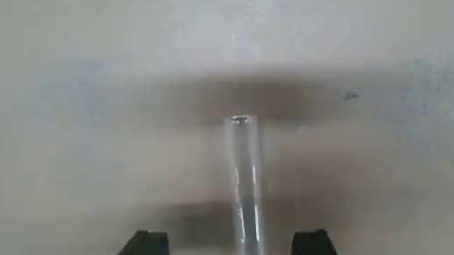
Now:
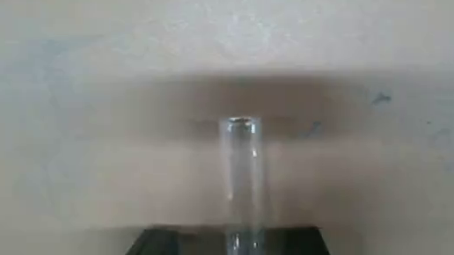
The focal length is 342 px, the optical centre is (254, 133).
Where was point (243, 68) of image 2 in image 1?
[241, 74]
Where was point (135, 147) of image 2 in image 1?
[155, 141]
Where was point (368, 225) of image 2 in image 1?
[345, 198]
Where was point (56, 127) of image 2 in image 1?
[88, 127]
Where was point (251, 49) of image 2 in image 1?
[247, 59]
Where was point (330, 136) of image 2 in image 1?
[312, 127]
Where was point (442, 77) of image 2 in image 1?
[399, 78]
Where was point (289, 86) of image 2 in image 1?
[279, 88]
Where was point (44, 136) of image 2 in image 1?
[78, 134]
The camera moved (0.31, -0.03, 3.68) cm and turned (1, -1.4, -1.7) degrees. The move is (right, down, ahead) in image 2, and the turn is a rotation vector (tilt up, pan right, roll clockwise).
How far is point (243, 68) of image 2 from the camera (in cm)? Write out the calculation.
Same point in image 1: (241, 74)
Lens distortion: small
Corrected for the turn = (241, 74) rotated by (-1, 1.4, 1.7) degrees = (251, 80)
Parallax in y = 80 - 68 = 12 px
Pixels from centre = 80 - 133 = -53 px
Depth = (focal length * move down - pixels from centre * move ahead) / parallax = (342 * (-0.03) - (-53) * 3.68) / 12 = (-10.26 - (-195.04)) / 12 = 184.78 / 12 = 15.4 cm
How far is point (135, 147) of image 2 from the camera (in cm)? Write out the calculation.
Same point in image 1: (155, 141)
Lens distortion: small
Corrected for the turn = (155, 141) rotated by (-1, 1.4, 1.7) degrees = (164, 144)
Parallax in x = 164 - 135 = 29 px
Pixels from centre = 164 - 254 = -90 px
Depth = (focal length * move right - pixels from centre * move ahead) / parallax = (342 * 0.31 - (-90) * 3.68) / 29 = (106.02 - (-331.2)) / 29 = 437.22 / 29 = 15.1 cm
